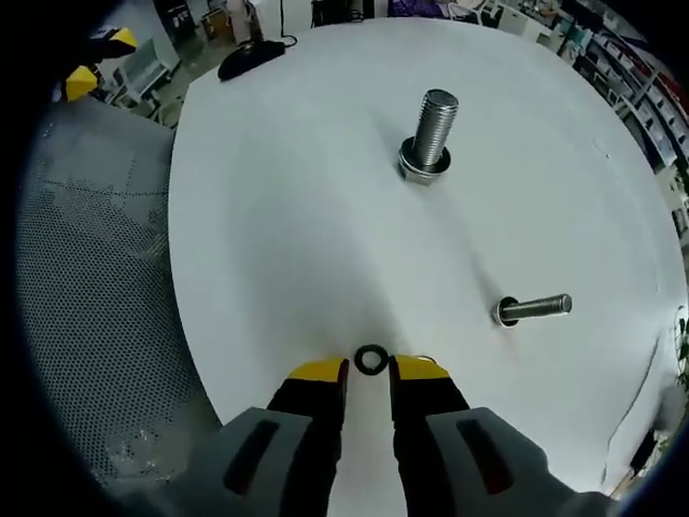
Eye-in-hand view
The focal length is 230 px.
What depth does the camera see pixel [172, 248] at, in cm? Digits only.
14.9
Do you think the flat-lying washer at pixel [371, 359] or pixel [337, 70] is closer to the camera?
flat-lying washer at pixel [371, 359]
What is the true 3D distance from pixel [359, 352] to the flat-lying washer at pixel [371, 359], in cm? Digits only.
0.9
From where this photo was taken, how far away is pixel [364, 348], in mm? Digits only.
125
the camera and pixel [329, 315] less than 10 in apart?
Yes
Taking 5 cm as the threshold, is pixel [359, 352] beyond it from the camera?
Yes
